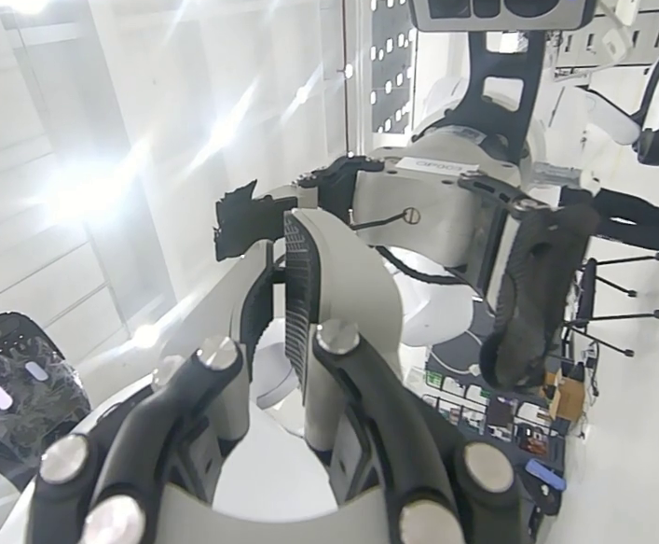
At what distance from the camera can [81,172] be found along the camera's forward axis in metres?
3.371

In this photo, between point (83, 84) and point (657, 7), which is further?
point (83, 84)

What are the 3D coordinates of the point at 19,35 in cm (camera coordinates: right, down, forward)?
(-232.7, -176.6, 268.4)

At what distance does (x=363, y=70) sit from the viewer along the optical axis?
6981 mm

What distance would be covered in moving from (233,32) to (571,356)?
16.826 ft

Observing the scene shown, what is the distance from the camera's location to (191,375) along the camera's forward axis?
9.1 cm

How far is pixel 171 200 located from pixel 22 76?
1.821 metres

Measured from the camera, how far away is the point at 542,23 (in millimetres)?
176

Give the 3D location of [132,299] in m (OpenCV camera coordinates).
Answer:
(-2.225, 0.303, 4.430)

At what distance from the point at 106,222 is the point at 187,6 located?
2.425m

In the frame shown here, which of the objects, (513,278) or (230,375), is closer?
(230,375)

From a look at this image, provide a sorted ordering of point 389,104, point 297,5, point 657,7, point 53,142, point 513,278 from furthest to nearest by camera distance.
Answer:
1. point 389,104
2. point 297,5
3. point 53,142
4. point 657,7
5. point 513,278

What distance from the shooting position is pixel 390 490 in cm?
7.4

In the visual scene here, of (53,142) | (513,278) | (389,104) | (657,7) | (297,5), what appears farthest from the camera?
(389,104)

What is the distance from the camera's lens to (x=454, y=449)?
85 millimetres

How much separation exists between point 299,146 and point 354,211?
6.622 meters

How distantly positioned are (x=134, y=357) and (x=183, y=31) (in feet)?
11.784

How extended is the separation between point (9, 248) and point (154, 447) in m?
3.774

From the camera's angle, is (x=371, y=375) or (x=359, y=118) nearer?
(x=371, y=375)

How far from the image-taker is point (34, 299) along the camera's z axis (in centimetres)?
322.6

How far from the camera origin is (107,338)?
4066 millimetres

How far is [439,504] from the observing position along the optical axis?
0.072 m

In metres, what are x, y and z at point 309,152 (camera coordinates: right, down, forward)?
(-0.374, -1.991, 6.740)
